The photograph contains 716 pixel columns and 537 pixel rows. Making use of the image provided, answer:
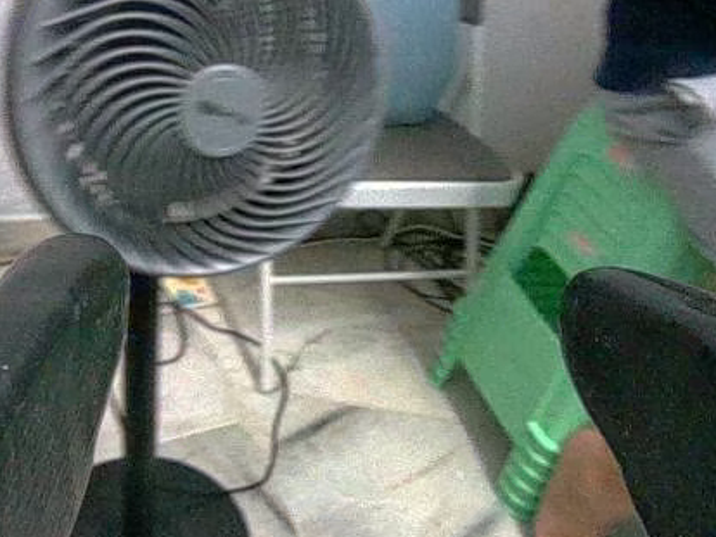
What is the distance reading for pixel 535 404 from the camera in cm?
105.1

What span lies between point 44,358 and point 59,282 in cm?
1.4

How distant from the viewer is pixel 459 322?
120.8cm

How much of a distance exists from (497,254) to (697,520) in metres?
1.077

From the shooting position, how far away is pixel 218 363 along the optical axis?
1.178 meters

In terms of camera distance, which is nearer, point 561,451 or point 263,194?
point 263,194

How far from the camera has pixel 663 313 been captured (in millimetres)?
85

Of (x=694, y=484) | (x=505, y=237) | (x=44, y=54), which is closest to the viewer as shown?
(x=694, y=484)

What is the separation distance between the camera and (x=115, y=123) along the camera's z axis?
17.47 inches

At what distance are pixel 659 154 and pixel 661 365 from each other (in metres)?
0.809

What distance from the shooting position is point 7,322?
6.9 centimetres

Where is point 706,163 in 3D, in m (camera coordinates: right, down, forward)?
(0.364, -0.111, 0.765)

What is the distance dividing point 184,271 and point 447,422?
2.602ft

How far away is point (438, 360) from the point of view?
132.0cm

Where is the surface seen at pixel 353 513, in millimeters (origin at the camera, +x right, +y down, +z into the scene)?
(-8, 349, 1018)

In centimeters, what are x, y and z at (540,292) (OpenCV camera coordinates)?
(26.7, 3.5, 106.7)

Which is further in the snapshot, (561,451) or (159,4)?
(561,451)

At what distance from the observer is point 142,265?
489 millimetres

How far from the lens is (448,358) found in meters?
1.228

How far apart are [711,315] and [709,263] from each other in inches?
33.15

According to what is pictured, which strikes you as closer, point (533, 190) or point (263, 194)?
point (263, 194)

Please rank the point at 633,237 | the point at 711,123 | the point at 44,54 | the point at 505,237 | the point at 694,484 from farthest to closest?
the point at 505,237
the point at 633,237
the point at 711,123
the point at 44,54
the point at 694,484

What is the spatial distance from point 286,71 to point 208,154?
82mm
